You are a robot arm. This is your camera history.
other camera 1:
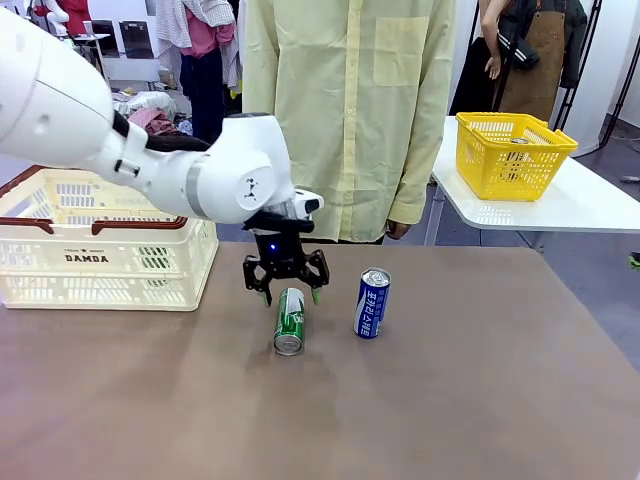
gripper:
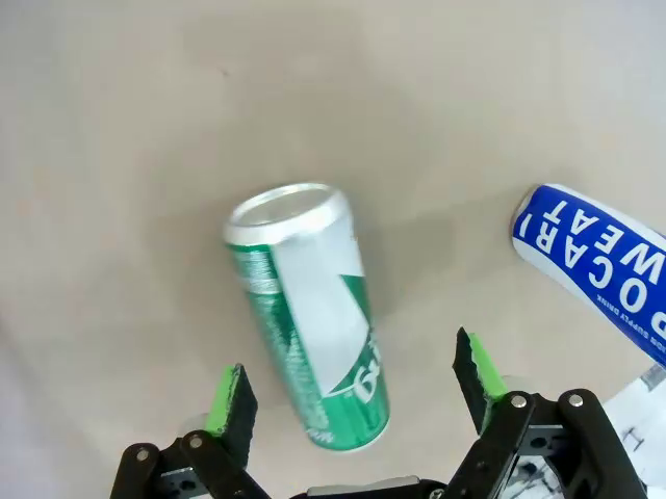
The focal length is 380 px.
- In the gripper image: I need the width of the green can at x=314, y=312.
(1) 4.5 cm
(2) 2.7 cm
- (1) 4.5 cm
